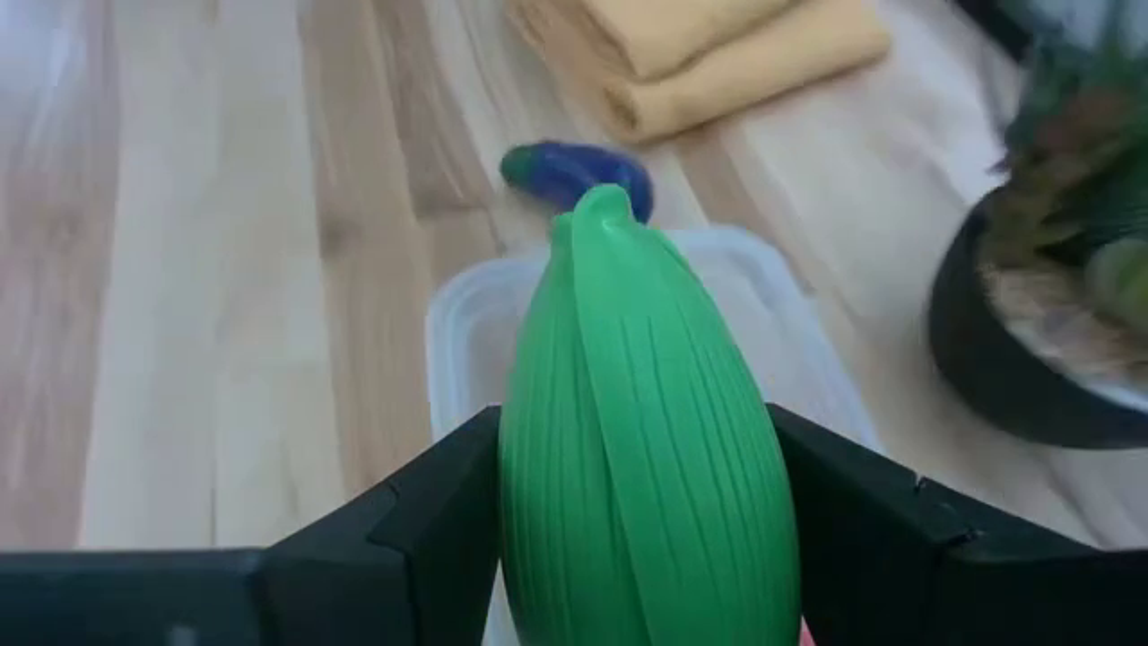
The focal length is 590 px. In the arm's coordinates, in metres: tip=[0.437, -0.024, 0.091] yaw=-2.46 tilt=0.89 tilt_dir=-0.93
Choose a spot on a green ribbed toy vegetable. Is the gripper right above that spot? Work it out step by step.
Green ribbed toy vegetable: pixel (648, 469)
Going straight down, the gripper lands at: (632, 426)
Gap right in the image ≈ -0.004 m
Gap up in the image ≈ -0.017 m
Image right, in the arm's axes = (cos(yaw), sin(yaw)) = (cos(-2.46), sin(-2.46)) = (-0.777, -0.630)
Image up, in the arm's axes = (-sin(yaw), cos(yaw)) = (0.630, -0.777)
Move = gap right × image right + gap up × image up = -0.004 × (-0.777, -0.630) + (-0.017) × (0.630, -0.777) = (-0.008, 0.016) m
New position = tip + move = (0.437, -0.024) + (-0.008, 0.016) = (0.429, -0.008) m
Distance to move = √((-0.008)² + 0.016²) = 0.018 m
Lined up (within 0.02 m)? 0.018 < 0.02, so yes
